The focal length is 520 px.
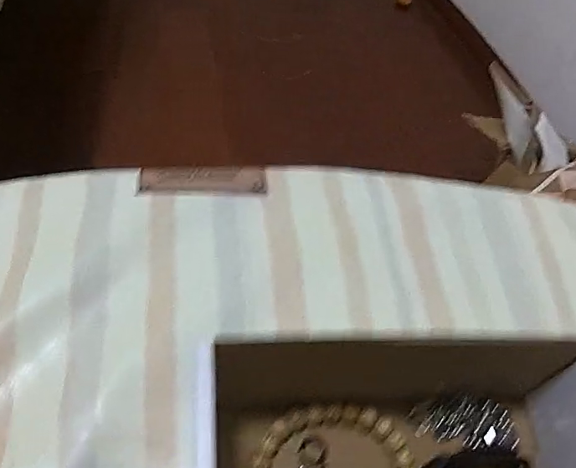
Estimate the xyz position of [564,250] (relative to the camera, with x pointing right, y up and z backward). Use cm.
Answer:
(18.9, 0.0, -31.6)

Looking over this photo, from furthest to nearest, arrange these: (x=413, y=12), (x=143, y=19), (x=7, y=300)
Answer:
(x=413, y=12) → (x=143, y=19) → (x=7, y=300)

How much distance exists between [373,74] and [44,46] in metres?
0.798

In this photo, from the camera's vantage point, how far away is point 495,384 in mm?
220

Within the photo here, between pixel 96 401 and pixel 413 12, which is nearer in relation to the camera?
pixel 96 401

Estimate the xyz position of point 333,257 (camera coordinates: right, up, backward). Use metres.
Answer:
(0.025, -0.012, -0.278)

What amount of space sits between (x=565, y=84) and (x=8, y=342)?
3.875 ft

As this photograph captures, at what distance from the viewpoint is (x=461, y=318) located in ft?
0.883

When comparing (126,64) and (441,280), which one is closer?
(441,280)

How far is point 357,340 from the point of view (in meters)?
0.175

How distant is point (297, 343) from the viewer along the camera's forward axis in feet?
0.561

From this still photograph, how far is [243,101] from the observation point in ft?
3.474

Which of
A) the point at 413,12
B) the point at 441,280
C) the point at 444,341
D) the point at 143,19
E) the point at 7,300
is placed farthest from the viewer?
the point at 413,12

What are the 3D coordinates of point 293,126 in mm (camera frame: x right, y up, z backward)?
(16, 220, -1030)

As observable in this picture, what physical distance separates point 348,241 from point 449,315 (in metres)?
0.068

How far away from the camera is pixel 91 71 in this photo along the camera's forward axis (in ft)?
3.536

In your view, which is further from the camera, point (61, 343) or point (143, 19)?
point (143, 19)

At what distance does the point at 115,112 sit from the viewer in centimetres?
99.1

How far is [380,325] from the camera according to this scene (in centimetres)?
25.7

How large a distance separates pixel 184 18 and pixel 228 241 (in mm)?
1174

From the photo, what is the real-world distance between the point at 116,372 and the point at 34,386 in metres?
0.040

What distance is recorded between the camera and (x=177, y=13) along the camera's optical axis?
127.5cm

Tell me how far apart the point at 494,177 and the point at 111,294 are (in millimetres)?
694
